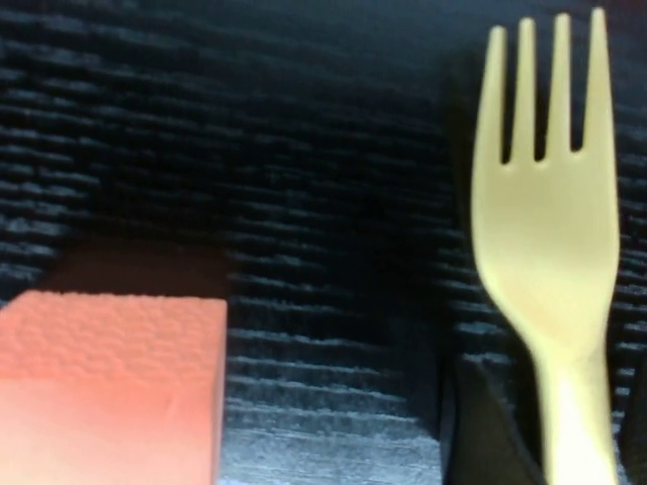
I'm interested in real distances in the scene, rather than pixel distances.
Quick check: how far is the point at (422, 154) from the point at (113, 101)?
Approximately 56 mm
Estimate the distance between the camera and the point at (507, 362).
Approximately 115 mm
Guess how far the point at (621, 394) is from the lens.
Approximately 119 mm
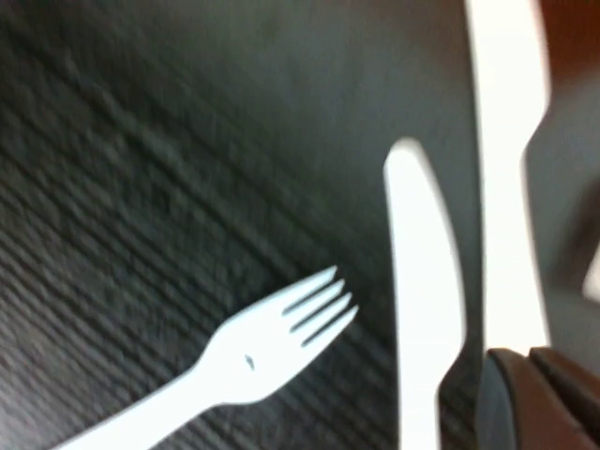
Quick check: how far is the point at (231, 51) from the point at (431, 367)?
Approximately 128 mm
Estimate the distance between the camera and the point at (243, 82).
Approximately 188 mm
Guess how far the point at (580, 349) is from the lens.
Approximately 208 mm
